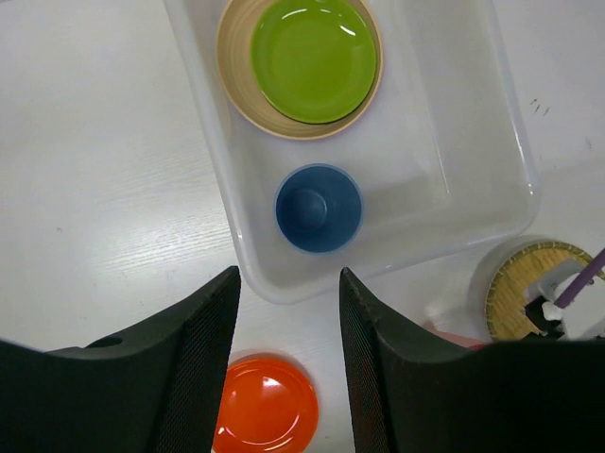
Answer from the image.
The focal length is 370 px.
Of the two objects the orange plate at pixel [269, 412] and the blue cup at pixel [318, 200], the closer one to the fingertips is the blue cup.
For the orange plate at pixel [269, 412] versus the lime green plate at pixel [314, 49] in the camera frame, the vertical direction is down.
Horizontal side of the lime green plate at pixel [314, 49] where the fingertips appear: left
